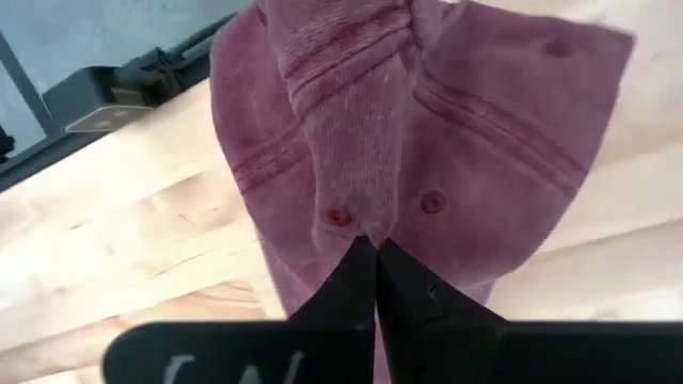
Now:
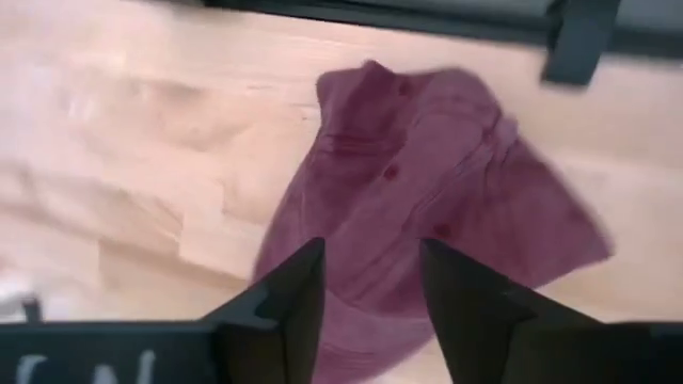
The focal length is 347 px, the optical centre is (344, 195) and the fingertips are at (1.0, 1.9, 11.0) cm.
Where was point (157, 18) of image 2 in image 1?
[131, 137]
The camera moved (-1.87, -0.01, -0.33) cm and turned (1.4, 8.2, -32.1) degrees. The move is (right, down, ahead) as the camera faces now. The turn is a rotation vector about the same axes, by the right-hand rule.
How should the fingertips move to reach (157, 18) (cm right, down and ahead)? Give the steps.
Same point in image 1: (131, 137)
Lens distortion: small
With the camera's turn undone = (131, 137) rotated by (-1.4, -8.2, 32.1) degrees = (130, 13)
Parallax in x = 130 − 157 = -27 px
Pixels from centre = 130 − 344 = -214 px
Depth = (focal length × move right − pixels from centre × move ahead) / parallax = (347 × (-1.87) − (-214) × (-0.33)) / (-27) = (-648.89 − 70.62) / (-27) = -719.51 / (-27) = 26.6 cm
Right of the camera ≈ -14.5 cm
Down from the camera ≈ -13.7 cm
From the fingertips = (right, down, depth) − fingertips = (-14.5, -13.7, 26.6) − (1.0, 1.9, 11.0) = (-15.5, -15.6, 15.6) cm
Would the fingertips close on that exact spot? no
